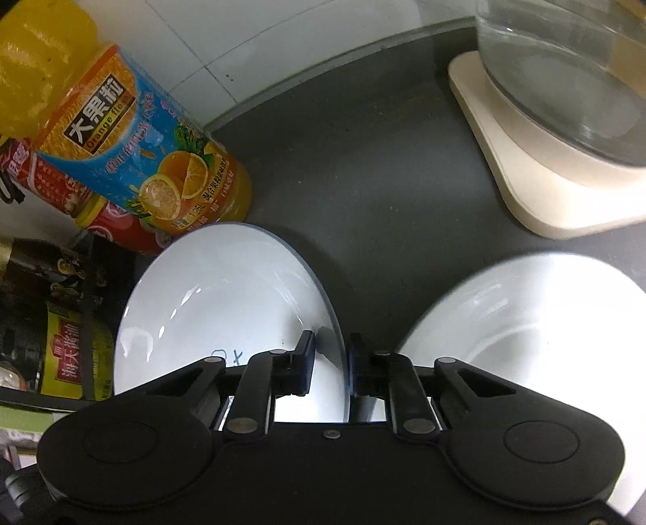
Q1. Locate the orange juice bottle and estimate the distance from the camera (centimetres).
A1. (120, 141), 12.1 centimeters

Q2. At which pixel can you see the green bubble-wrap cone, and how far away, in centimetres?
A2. not found

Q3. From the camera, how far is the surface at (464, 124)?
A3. 18.6 centimeters

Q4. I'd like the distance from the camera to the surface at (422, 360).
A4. 12.8 centimeters

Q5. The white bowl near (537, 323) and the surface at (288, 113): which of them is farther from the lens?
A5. the surface at (288, 113)

